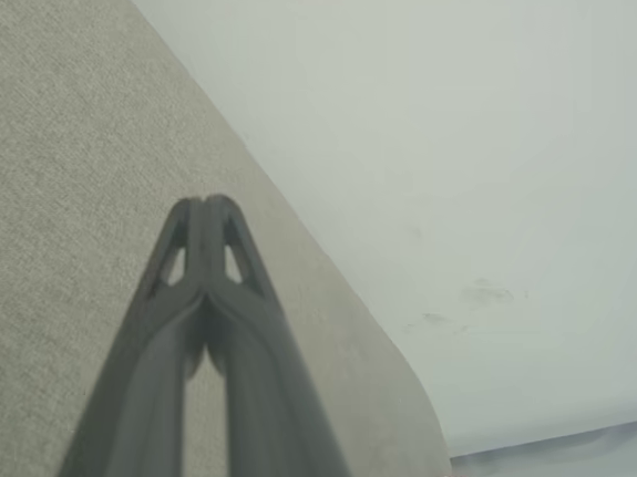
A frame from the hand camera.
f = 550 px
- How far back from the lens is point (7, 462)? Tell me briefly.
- About 0.173 m.
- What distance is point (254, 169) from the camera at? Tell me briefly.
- Its depth is about 0.452 m.
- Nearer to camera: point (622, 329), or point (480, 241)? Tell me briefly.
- Should be point (480, 241).
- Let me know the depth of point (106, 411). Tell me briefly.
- Roughly 0.062 m from the viewpoint.
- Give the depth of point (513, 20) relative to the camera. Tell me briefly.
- It's roughly 0.613 m from the lens.
